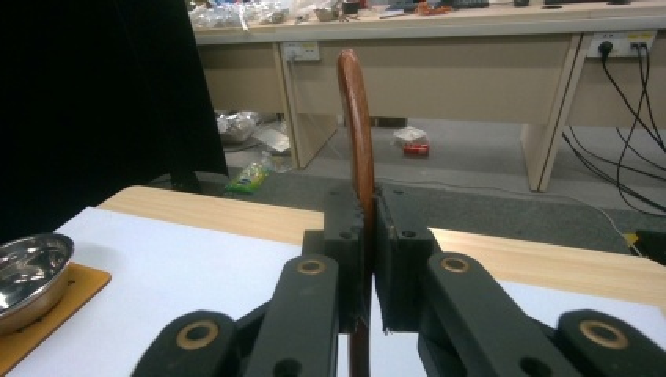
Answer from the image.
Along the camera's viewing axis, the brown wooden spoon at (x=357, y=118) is 0.09 m out.
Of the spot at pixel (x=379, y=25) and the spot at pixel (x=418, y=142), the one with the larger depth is the spot at pixel (x=418, y=142).
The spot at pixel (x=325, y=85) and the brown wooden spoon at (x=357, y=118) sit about 1.62 m from each other.
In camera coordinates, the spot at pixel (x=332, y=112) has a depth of 1.72 m.
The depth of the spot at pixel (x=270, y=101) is 1.79 m.
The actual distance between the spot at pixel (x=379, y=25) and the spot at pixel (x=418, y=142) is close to 0.81 m.
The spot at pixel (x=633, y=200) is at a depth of 1.45 m.
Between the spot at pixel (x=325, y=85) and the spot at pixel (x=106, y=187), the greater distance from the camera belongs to the spot at pixel (x=325, y=85).
